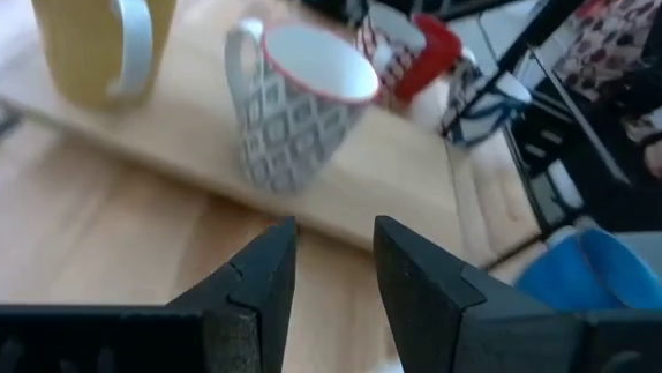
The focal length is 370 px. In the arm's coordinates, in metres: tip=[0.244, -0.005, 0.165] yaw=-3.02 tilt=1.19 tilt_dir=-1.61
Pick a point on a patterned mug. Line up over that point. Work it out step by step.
Patterned mug: pixel (298, 107)
Where the gripper would land: below the image
Error right in the image ≈ 0.000 m
Error up in the image ≈ 0.121 m
Image right, in the arm's axes = (cos(yaw), sin(yaw)) = (cos(-3.02), sin(-3.02)) = (-0.993, -0.121)
Image up, in the arm's axes = (-sin(yaw), cos(yaw)) = (0.121, -0.993)
Move = error right * image right + error up * image up = 0.000 * (-0.993, -0.121) + 0.121 * (0.121, -0.993) = (0.015, -0.120) m
Goal = tip + move = (0.244, -0.005) + (0.015, -0.120) = (0.259, -0.125) m
Distance to move = sqrt(0.015^2 + (-0.120)^2) = 0.121 m
Lined up before the move (within 0.02 m)? 0.121 >= 0.02, so no
